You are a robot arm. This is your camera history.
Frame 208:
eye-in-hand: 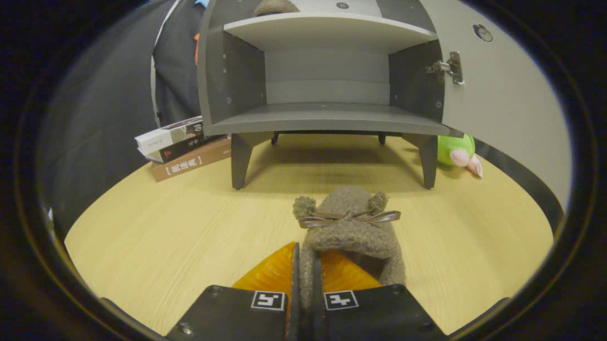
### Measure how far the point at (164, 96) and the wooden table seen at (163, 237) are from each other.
879 millimetres

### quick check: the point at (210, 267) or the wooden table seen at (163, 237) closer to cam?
the point at (210, 267)

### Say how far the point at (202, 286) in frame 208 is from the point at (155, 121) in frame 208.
979 millimetres

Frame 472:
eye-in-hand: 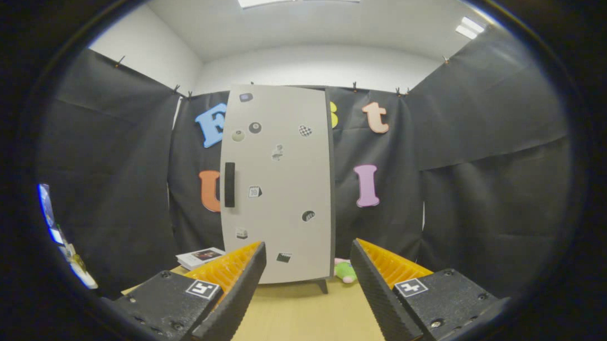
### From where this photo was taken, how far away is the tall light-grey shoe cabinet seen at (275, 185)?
515 millimetres

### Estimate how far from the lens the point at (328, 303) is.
506 millimetres

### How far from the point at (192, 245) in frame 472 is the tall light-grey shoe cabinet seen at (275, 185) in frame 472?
1010 millimetres

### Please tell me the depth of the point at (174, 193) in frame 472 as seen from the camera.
1031 millimetres

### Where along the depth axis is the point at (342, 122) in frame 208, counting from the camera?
190 millimetres

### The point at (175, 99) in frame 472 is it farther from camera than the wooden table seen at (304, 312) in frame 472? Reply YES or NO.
YES

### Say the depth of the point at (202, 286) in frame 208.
122 millimetres

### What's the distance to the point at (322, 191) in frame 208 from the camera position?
280 millimetres

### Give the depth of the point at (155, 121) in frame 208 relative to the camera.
687 millimetres

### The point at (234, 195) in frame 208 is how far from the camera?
279 millimetres

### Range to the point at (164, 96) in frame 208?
652 millimetres

